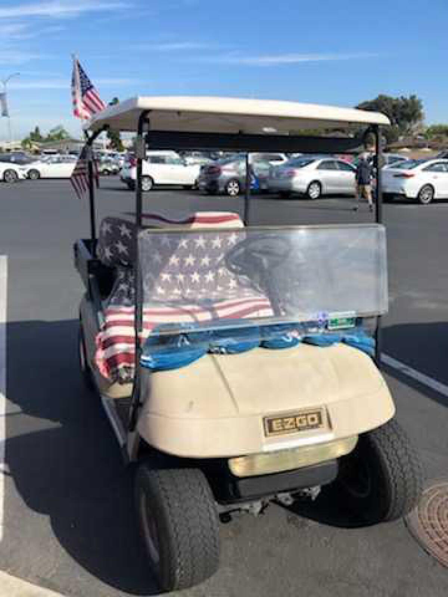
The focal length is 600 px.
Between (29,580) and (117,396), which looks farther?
(117,396)

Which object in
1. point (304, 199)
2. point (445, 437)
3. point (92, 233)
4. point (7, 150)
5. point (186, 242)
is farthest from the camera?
point (7, 150)

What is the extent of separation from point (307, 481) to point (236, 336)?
0.69 m

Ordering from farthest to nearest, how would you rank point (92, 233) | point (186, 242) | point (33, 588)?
point (92, 233)
point (186, 242)
point (33, 588)

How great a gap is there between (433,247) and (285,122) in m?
8.28

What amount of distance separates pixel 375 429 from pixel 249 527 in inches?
30.0

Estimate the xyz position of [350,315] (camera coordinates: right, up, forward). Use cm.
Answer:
(61, -8, 287)

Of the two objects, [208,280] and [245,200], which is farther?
[245,200]

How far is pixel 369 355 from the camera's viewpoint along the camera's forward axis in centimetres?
288

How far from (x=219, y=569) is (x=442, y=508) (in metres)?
1.19

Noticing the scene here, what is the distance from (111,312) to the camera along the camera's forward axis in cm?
332

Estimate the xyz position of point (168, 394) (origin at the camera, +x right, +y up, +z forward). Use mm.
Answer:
(-217, -379, 2346)

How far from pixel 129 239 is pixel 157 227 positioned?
78cm

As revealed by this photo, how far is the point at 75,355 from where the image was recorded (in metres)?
5.07

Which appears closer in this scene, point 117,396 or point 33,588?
point 33,588

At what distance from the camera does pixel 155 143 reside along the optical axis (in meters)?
2.44

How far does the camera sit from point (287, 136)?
9.47 ft

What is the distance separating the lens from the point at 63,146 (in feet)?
255

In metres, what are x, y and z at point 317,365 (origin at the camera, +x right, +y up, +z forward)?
(0.40, -0.29, 2.56)

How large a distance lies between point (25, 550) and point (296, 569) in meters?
1.21

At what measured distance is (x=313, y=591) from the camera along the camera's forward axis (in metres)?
2.43

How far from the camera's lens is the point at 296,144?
9.44 ft

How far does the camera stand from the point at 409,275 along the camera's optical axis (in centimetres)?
819
